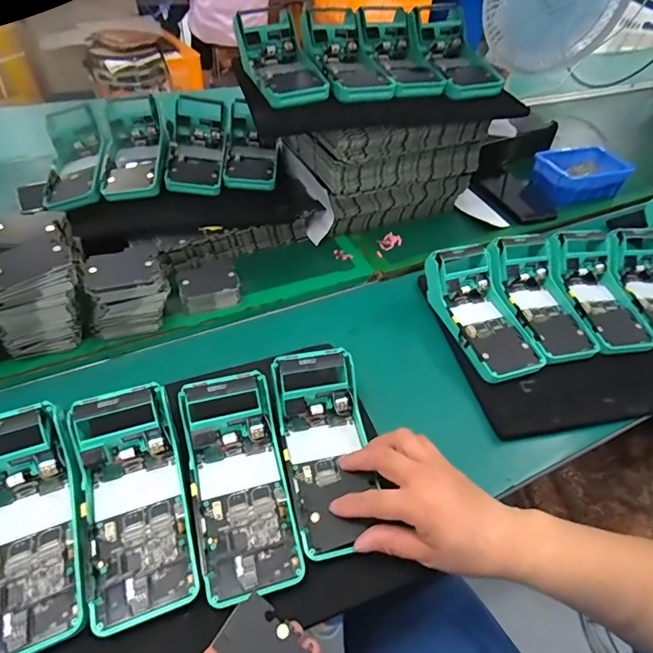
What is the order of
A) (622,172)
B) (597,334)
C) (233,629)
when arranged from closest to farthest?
(233,629) → (597,334) → (622,172)

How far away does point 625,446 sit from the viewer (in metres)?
0.69

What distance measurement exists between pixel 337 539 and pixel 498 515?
122mm

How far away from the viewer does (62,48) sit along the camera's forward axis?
6.975 feet

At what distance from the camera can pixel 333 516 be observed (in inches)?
13.92

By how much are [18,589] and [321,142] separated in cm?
52.7

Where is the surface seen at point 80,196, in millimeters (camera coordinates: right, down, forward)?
(-319, -169, 568)

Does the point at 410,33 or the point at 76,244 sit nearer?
the point at 76,244

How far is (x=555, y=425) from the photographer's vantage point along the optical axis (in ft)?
1.50

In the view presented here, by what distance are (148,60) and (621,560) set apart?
197.1 cm

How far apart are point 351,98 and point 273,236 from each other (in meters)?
0.20

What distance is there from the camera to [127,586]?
320 mm

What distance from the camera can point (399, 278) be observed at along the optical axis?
0.59 m

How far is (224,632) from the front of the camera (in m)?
0.28

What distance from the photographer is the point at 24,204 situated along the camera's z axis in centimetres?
62.7

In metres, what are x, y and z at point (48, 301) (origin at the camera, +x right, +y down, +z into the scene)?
(-0.261, -0.024, 0.412)

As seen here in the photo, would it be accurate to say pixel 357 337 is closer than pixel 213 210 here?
Yes

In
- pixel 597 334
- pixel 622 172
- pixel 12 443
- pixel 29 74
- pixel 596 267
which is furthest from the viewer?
pixel 29 74

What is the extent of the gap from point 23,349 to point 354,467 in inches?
13.75

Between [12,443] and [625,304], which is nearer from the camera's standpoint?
[12,443]

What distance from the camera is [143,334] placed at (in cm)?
48.4

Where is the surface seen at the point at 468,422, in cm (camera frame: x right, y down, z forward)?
(14.9, 10.1, 46.0)

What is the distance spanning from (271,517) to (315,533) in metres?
0.04
